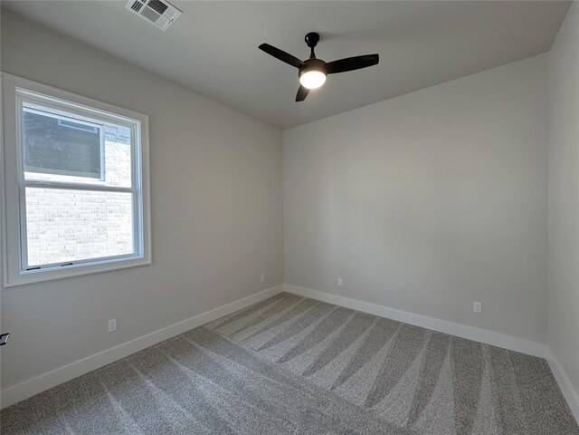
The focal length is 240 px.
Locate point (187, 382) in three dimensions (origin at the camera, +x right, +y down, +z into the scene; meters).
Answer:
(-0.85, 1.38, 2.00)

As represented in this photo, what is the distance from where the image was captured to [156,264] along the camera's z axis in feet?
8.59

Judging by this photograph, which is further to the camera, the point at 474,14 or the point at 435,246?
the point at 435,246

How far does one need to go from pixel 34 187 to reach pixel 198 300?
6.24ft

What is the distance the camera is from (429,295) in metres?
2.89

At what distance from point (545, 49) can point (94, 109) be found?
4.12 m

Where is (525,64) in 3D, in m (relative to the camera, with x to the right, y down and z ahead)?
(2.28, -1.47, 2.32)

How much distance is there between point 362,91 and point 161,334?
3.64 meters

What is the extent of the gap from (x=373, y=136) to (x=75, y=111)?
325 cm

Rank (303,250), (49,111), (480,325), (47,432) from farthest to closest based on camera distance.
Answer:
(303,250), (480,325), (49,111), (47,432)

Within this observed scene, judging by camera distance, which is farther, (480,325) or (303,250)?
(303,250)

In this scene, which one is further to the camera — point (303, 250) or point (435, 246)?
point (303, 250)

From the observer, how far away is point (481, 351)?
7.91ft

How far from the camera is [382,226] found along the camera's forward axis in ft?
10.6

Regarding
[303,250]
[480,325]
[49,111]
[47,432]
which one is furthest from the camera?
[303,250]

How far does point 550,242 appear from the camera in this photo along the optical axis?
2205mm

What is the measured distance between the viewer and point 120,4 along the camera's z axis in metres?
1.70

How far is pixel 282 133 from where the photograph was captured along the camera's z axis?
425 cm

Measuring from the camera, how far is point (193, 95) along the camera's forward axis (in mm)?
2926

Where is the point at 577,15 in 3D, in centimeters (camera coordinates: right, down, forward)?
(195, -136, 162)

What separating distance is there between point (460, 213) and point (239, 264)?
113 inches

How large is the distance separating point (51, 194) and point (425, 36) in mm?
3388

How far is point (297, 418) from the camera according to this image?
1657 mm
